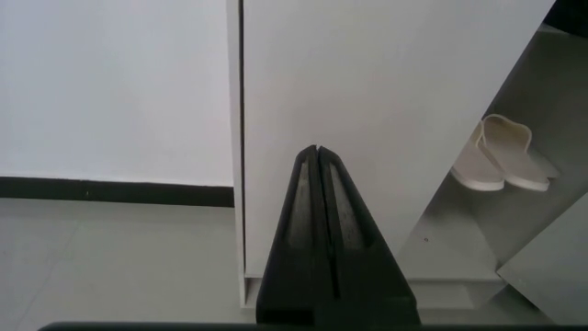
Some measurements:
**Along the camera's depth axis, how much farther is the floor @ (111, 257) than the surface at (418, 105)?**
Around 0.419 m, I think.

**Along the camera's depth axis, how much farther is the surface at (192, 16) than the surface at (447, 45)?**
Around 0.266 m, I think.

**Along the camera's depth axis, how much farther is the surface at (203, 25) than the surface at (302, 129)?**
Around 0.227 m, I think.

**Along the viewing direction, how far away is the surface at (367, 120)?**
The camera is 0.321 m from the surface at (367, 120).

